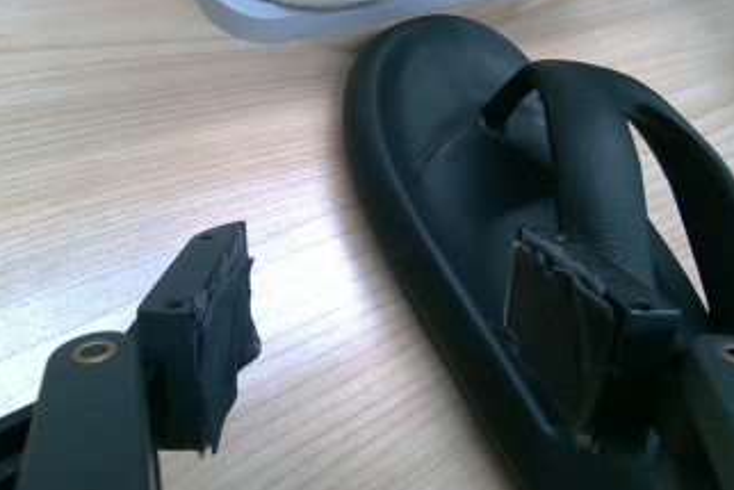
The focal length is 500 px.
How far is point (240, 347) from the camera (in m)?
0.097
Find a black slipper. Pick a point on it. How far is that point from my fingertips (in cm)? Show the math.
Where the fingertips would meet: at (374, 261), depth ≈ 11.2 cm
Black slipper: at (466, 181), depth ≈ 18.8 cm
Forward = object depth - fingertip depth = 18.8 - 11.2 = 7.6 cm
Right of the fingertips ≈ 4.1 cm
Down from the fingertips ≈ -2.9 cm
Straight-line distance = sqrt(forward^2 + right^2 + down^2) = sqrt(7.6^2 + 4.1^2 + (-2.9)^2) = 9.1 cm
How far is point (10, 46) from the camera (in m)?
0.167
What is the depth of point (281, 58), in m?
0.204
